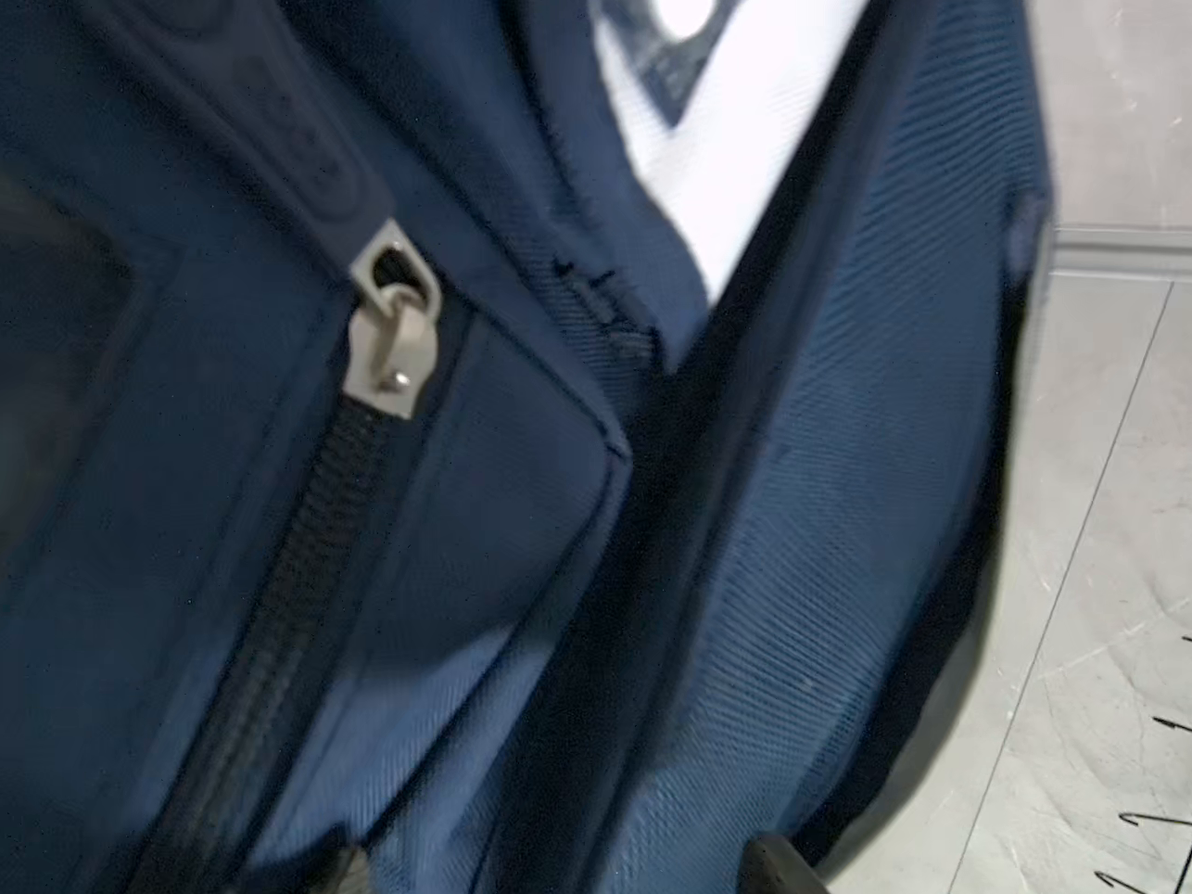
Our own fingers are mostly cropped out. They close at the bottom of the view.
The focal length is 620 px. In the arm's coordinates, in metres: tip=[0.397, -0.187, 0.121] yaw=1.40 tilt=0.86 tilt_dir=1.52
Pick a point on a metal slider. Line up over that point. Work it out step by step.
Metal slider: pixel (390, 333)
Where the gripper would land: (463, 821)
Error right in the picture ≈ -0.009 m
Error up in the picture ≈ 0.076 m
Picture right, in the arm's axes = (cos(yaw), sin(yaw)) = (cos(1.40), sin(1.40)) = (0.170, 0.985)
Picture up, in the arm's axes = (-sin(yaw), cos(yaw)) = (-0.985, 0.170)
Move = error right × picture right + error up × picture up = -0.009 × (0.170, 0.985) + 0.076 × (-0.985, 0.170) = (-0.076, 0.004) m
Target = tip + move = (0.397, -0.187) + (-0.076, 0.004) = (0.321, -0.183) m
Length of the move = √((-0.076)² + 0.004²) = 0.076 m
Already lined up (within 0.02 m)? 0.076 ≥ 0.02, so no
